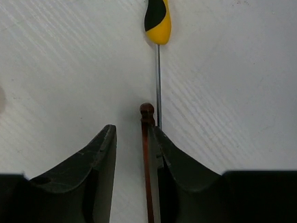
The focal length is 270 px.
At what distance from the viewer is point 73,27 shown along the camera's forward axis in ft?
0.47

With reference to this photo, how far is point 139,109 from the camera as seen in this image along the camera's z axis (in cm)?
16.1

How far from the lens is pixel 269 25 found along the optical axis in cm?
15.7

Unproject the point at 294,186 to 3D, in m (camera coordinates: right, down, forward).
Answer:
(0.017, 0.009, 0.034)

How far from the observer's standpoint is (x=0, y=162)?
0.16m

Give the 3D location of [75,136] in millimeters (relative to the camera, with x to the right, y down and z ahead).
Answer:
(-44, 15, 161)

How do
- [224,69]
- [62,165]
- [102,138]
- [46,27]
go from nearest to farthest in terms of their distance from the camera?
[62,165] → [102,138] → [46,27] → [224,69]

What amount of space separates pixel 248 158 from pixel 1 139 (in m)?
0.15

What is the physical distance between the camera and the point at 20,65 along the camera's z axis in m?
0.14

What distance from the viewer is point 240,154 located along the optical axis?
0.586 ft

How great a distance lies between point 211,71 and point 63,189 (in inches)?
4.71

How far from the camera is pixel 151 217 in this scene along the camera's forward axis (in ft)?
0.59

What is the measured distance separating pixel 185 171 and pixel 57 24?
4.15 inches

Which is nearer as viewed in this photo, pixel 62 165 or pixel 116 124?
pixel 62 165

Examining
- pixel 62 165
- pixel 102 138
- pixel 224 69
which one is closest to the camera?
pixel 62 165

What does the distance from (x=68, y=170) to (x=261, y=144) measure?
5.35 inches

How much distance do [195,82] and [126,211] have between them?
9.5cm

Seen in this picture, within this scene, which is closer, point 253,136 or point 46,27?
point 46,27

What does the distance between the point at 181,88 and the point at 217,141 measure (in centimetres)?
4.3

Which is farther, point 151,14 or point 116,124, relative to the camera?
point 116,124

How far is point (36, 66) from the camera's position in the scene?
146mm

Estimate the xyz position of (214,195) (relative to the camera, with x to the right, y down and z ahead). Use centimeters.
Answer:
(1.0, 1.3, 4.2)

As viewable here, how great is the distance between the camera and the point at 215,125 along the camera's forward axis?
17.0 cm
